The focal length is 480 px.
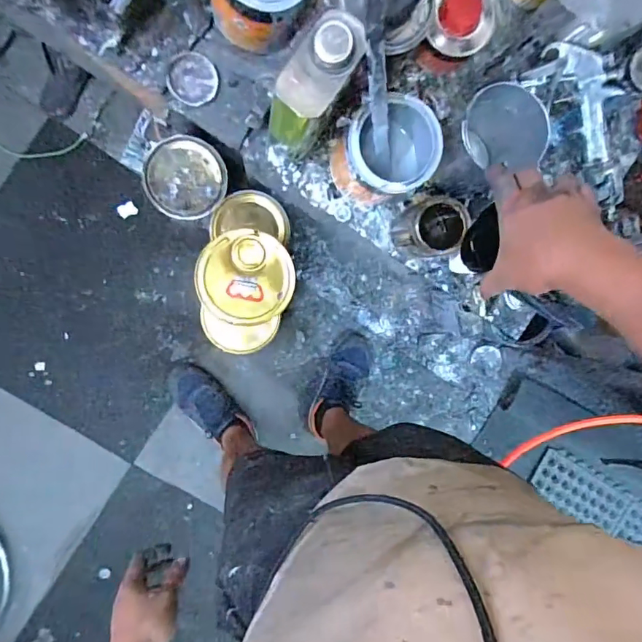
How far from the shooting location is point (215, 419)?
114.6 centimetres

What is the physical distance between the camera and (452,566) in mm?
271

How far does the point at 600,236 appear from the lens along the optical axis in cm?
40.0

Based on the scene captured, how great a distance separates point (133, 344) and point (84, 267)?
21.5 centimetres

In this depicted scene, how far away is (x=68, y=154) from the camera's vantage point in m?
1.133

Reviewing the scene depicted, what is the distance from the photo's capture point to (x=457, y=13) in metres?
0.603

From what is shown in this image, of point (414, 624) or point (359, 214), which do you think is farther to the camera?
point (359, 214)

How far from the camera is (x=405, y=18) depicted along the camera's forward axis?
1.624 feet

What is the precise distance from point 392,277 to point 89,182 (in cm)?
76.7

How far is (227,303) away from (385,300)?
1.826 ft

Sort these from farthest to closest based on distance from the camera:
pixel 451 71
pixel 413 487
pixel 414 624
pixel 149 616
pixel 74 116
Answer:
pixel 74 116
pixel 451 71
pixel 149 616
pixel 413 487
pixel 414 624

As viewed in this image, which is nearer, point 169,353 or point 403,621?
point 403,621

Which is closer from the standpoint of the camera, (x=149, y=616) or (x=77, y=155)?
(x=149, y=616)

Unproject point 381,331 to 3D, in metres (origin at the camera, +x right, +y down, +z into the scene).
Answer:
(0.158, 0.028, 1.245)

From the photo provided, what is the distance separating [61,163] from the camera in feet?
3.726

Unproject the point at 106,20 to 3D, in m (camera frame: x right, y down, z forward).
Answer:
(-0.261, -0.365, 0.592)

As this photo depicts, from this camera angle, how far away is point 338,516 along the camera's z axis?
384 millimetres

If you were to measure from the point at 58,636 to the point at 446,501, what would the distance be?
1.289m

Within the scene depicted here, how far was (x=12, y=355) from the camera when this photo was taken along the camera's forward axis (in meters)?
1.146

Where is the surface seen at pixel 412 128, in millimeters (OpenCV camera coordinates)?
(116, -244, 612)

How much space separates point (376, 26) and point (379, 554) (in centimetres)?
44.7

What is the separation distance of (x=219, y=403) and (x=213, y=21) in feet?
2.604

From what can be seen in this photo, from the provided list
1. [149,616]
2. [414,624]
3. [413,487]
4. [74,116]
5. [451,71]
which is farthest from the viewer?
[74,116]
